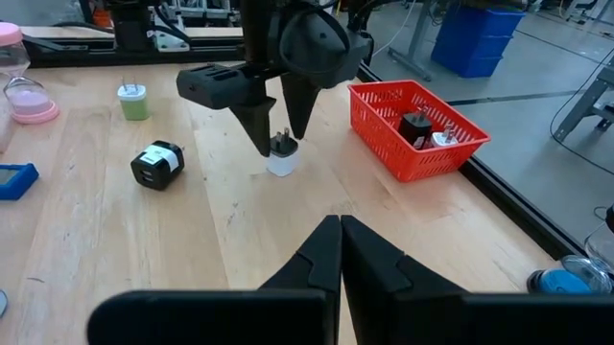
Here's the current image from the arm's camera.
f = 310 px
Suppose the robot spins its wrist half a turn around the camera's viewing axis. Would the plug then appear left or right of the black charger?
Left.
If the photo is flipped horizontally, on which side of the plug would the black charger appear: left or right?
Right.
